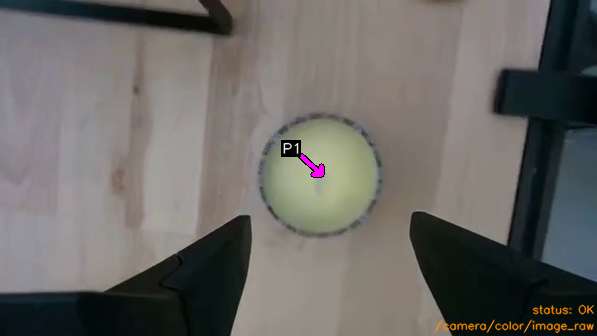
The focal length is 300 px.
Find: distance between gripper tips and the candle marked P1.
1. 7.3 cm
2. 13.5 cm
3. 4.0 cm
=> 3. 4.0 cm
